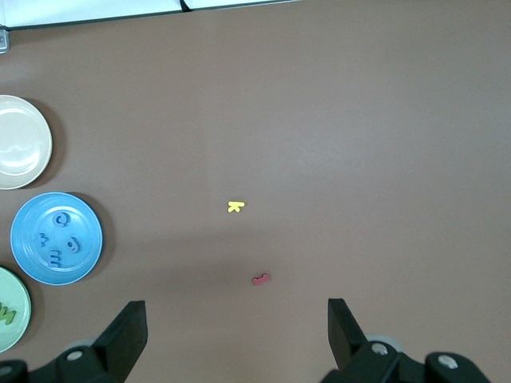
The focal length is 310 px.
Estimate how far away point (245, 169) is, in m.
0.654
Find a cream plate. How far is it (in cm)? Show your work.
Pixel: (25, 135)
Edges: (25, 100), (25, 184)
Apparent span = 184 − 100 = 84 px
True span ≈ 17.9 cm
Depth = focal length × true span / apparent span = 310 × 17.9 / 84 = 66.1 cm
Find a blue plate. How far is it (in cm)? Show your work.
Pixel: (56, 230)
Edges: (23, 206), (89, 271)
Apparent span = √((89 − 23)² + (271 − 206)²) = 93 px
True span ≈ 19.9 cm
Depth = focal length × true span / apparent span = 310 × 19.9 / 93 = 66.3 cm
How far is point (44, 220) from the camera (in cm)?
66.7
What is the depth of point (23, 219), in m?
0.658
